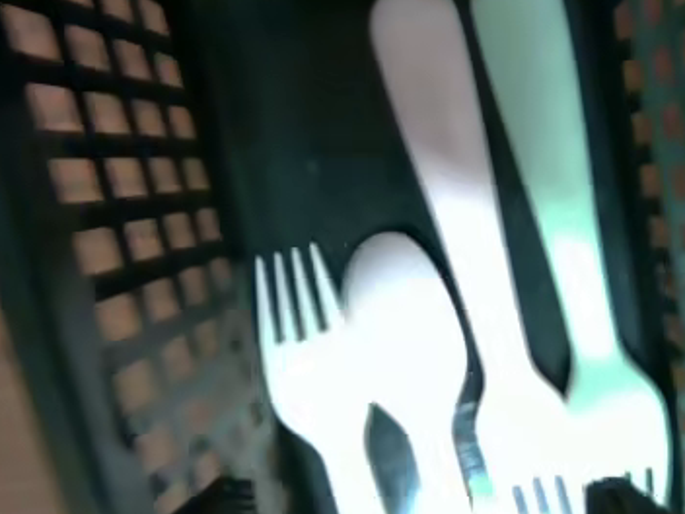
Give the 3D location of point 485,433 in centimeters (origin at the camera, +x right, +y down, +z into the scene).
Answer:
(4.1, 5.0, 17.4)

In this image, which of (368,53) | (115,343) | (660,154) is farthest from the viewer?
(368,53)

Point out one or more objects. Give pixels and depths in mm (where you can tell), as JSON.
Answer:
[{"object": "black mesh basket", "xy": [94, 228]}, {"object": "mint-green fork", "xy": [551, 228], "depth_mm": 164}, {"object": "white fork", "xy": [302, 333], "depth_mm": 175}]

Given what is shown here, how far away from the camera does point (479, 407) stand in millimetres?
174

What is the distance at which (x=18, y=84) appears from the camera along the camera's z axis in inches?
4.11

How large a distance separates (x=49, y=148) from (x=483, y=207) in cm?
10.3

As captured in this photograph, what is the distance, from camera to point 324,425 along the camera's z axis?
0.581 feet

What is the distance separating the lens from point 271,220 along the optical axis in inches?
6.77

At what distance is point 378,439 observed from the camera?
178 mm

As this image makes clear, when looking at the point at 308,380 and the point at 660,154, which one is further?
the point at 308,380

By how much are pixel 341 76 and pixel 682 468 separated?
5.65 inches

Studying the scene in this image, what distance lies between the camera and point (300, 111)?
0.552 feet

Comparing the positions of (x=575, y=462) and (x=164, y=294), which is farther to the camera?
(x=575, y=462)

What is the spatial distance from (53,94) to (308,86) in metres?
0.070

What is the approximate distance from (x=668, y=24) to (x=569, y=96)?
0.033 m

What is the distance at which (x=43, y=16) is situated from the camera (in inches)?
4.48

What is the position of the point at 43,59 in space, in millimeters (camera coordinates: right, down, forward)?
(-49, -33, 112)

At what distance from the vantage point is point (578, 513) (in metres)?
0.173
